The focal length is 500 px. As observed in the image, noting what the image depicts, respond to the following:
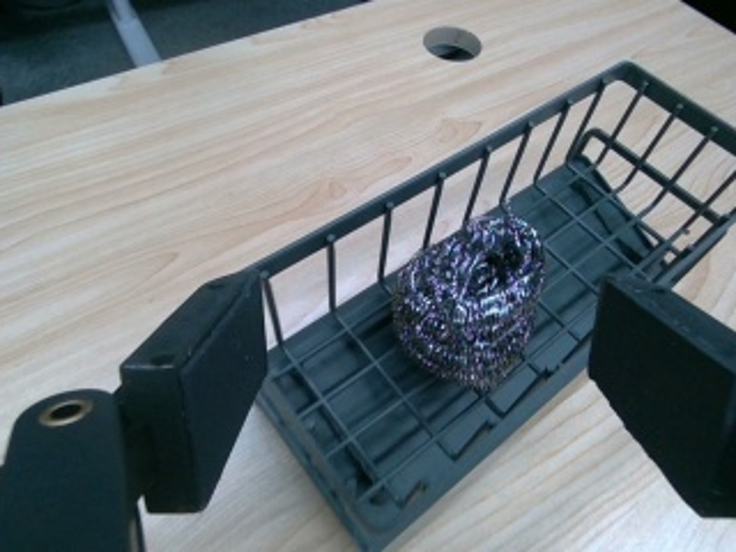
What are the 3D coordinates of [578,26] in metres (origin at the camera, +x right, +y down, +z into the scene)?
(0.192, -0.227, 0.445)

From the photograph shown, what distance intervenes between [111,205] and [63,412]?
0.894 feet

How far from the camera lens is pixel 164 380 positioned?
6.6 cm

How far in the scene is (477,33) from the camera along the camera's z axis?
1.403 feet

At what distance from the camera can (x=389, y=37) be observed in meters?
0.415

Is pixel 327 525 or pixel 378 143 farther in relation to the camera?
pixel 378 143

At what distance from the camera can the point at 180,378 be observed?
0.217ft

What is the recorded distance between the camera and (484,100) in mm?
378

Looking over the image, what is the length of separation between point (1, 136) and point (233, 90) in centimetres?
15.3

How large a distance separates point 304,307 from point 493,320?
127 mm

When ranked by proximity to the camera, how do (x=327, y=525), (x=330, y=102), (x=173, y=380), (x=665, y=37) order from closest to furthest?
(x=173, y=380) < (x=327, y=525) < (x=330, y=102) < (x=665, y=37)

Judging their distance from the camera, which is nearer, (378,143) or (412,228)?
(412,228)

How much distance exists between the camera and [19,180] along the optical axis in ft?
1.017

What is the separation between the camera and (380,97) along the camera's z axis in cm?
37.3

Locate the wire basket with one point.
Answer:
(656, 150)

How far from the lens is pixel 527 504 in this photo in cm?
22.6

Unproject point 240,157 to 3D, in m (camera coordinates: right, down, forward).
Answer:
(-0.084, -0.079, 0.331)
